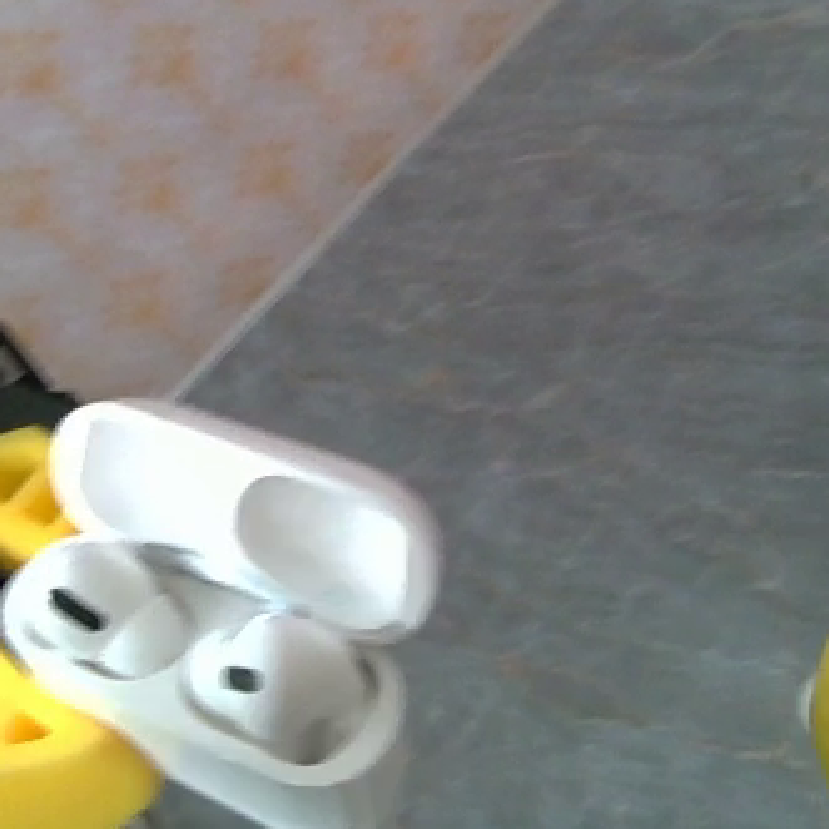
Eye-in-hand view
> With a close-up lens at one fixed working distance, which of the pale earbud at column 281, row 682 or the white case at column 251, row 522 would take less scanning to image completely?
the pale earbud
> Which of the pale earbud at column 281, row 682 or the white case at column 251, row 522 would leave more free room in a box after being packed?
the pale earbud
